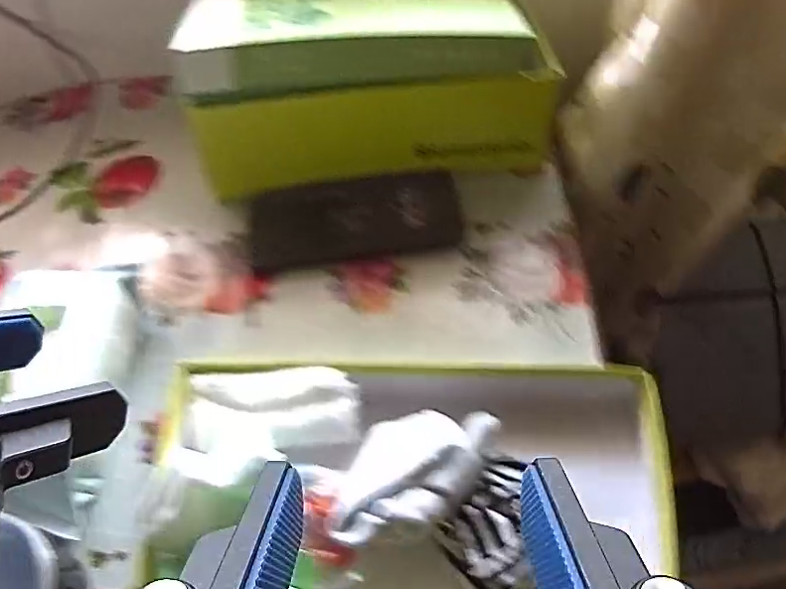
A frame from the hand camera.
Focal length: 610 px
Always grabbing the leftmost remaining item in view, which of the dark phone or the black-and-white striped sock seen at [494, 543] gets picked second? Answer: The black-and-white striped sock.
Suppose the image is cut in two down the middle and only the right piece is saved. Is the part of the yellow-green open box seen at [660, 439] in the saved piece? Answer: Yes.
